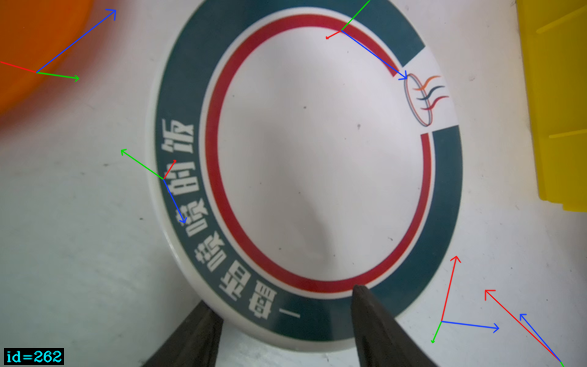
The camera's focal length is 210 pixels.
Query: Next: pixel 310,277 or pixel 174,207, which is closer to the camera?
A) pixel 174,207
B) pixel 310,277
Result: A) pixel 174,207
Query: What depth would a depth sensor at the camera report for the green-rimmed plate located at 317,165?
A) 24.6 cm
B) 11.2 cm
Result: B) 11.2 cm
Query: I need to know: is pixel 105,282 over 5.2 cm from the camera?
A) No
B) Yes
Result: B) Yes
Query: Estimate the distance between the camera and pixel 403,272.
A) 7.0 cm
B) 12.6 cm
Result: B) 12.6 cm
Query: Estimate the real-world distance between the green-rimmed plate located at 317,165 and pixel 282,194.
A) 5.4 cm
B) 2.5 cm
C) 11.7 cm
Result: B) 2.5 cm
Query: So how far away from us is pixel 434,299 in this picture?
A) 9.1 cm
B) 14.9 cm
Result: B) 14.9 cm
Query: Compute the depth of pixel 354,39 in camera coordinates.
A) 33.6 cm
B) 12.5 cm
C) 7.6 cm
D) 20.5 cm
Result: B) 12.5 cm
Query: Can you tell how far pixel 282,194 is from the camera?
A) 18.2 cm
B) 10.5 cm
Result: B) 10.5 cm
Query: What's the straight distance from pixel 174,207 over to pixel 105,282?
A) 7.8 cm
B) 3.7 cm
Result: B) 3.7 cm
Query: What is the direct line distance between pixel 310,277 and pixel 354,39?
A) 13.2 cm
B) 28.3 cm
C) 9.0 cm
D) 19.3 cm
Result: A) 13.2 cm
